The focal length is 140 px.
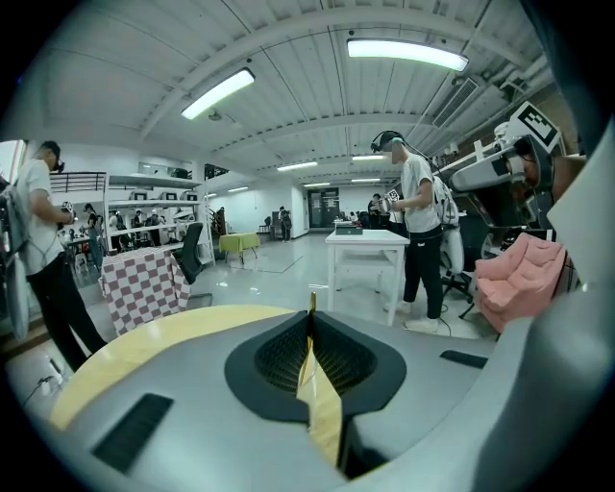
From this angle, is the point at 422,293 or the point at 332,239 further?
the point at 422,293

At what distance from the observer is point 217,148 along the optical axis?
10.069ft

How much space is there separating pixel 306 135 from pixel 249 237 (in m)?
2.85

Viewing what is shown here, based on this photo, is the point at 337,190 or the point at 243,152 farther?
the point at 337,190

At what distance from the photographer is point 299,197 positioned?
210.14 inches

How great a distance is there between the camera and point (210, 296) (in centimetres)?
173.9

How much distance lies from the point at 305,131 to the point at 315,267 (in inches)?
110.66

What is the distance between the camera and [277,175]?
5038 millimetres

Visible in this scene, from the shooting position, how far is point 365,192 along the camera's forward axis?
197.98 inches

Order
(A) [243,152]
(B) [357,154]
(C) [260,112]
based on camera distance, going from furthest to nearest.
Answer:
(B) [357,154] > (A) [243,152] > (C) [260,112]

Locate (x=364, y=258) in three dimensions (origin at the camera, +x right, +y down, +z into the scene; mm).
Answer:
(527, 135, 1321)

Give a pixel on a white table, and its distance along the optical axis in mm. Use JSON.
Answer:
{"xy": [370, 241], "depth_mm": 1002}

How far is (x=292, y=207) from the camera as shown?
16.789 feet

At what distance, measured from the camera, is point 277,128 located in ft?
8.73

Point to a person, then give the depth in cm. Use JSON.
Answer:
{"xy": [418, 232], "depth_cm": 100.2}

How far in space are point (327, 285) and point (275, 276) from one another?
3.128 ft

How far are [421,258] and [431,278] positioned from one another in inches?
7.55

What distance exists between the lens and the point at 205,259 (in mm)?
2973

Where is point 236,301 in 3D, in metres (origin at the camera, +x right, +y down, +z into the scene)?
(-0.930, 0.745, 1.697)
